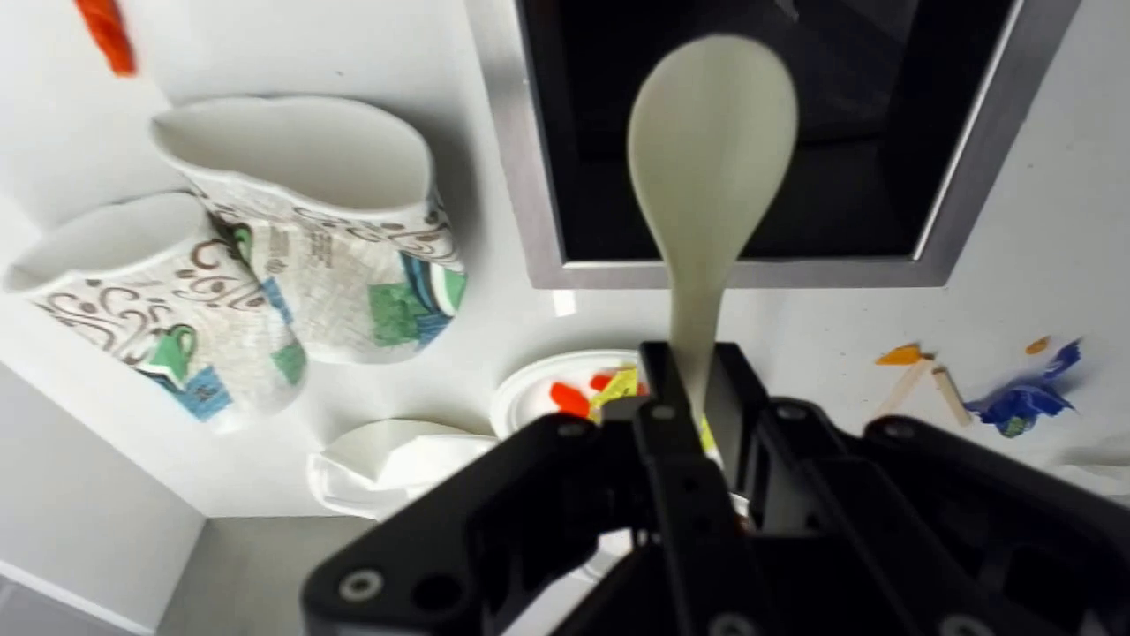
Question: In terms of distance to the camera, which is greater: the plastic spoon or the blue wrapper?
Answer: blue wrapper

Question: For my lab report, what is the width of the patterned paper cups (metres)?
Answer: 0.116

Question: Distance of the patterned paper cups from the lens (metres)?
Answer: 0.274

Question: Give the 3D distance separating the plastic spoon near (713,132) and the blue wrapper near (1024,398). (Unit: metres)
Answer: 0.285

